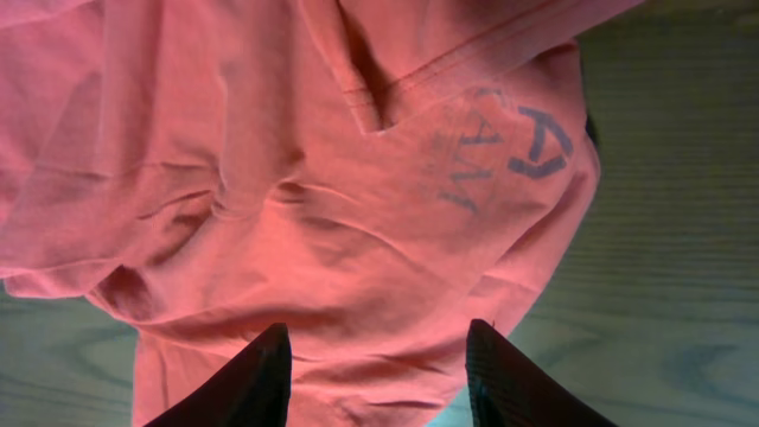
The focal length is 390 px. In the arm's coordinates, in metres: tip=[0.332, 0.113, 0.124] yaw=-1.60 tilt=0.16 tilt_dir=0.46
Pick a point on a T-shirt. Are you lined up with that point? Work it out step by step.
T-shirt: at (306, 164)
Where the gripper would land: (394, 206)
Error right in the picture ≈ -0.051 m
Error up in the picture ≈ 0.025 m
Picture right, in the arm's axes = (cos(yaw), sin(yaw)) = (cos(-1.60), sin(-1.60)) = (-0.029, -1.000)
Picture up, in the arm's axes = (-sin(yaw), cos(yaw)) = (1.000, -0.029)
Move = error right × picture right + error up × picture up = -0.051 × (-0.029, -1.000) + 0.025 × (1.000, -0.029) = (0.026, 0.050) m
Goal = tip + move = (0.332, 0.113) + (0.026, 0.050) = (0.358, 0.163) m
Distance to move = √(0.026² + 0.050²) = 0.056 m
Lined up (within 0.02 m)? 0.056 ≥ 0.02, so no
